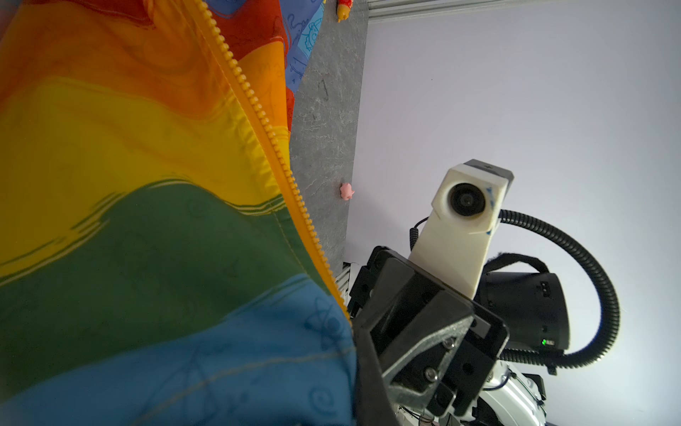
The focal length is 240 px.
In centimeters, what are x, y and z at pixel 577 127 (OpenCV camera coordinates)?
(56.5, -18.7, 58.0)

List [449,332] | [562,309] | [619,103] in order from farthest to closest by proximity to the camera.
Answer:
[619,103] → [562,309] → [449,332]

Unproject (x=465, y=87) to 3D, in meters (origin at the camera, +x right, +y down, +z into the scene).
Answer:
(0.329, -0.311, 0.648)

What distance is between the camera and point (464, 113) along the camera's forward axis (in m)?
0.65

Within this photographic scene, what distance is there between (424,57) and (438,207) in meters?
0.69

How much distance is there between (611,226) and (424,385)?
75.0cm

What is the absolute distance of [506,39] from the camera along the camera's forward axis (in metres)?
0.61

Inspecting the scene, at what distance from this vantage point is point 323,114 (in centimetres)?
48.4

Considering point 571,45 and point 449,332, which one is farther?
point 571,45

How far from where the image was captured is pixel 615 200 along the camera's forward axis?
56.5cm

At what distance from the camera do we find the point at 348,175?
67.5 centimetres

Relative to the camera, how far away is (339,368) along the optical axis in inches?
2.79

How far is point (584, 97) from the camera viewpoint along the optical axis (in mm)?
571

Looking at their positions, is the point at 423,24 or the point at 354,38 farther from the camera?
the point at 423,24

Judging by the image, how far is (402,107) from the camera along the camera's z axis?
0.70 m

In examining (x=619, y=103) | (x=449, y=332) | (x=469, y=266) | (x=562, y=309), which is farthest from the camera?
(x=619, y=103)

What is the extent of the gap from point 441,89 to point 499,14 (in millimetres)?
209

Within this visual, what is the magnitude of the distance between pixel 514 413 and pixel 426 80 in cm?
69.4

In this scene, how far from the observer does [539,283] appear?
17.7cm

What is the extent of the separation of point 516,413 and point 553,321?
0.797 feet

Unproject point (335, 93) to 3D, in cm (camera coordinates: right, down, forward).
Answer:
(-1.9, -24.0, 52.7)

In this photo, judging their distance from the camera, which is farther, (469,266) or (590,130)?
(590,130)
